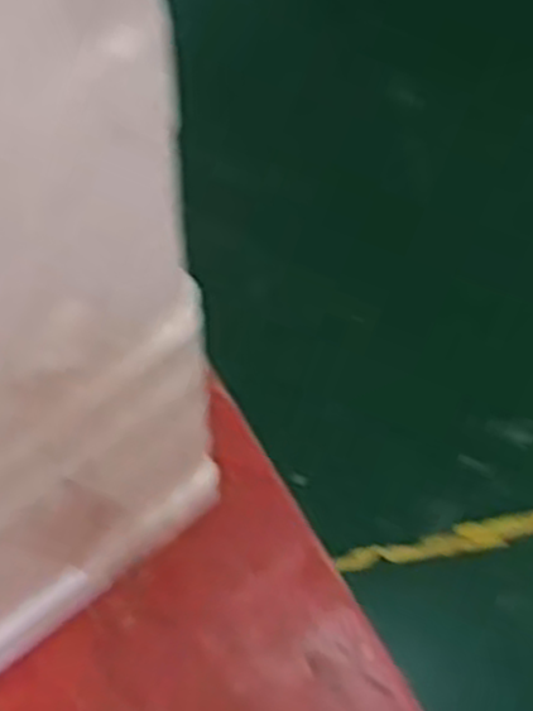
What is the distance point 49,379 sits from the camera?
1.248ft

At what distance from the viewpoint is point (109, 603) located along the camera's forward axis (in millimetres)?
654

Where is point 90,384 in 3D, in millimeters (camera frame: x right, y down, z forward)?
(-75, 13, 409)

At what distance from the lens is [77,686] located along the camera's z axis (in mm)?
629

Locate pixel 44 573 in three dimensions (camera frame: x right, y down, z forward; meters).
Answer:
(-0.127, 0.126, 0.536)

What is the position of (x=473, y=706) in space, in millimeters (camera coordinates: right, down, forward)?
(273, 468, 1265)

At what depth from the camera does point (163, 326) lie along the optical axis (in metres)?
0.42

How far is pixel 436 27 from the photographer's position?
2.83 meters

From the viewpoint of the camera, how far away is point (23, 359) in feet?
1.16

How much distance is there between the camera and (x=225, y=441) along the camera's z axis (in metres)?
0.70

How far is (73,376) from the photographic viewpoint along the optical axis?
0.39 m

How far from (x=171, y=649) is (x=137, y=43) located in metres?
0.47

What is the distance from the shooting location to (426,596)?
55.01 inches

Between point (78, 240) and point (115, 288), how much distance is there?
0.140 feet
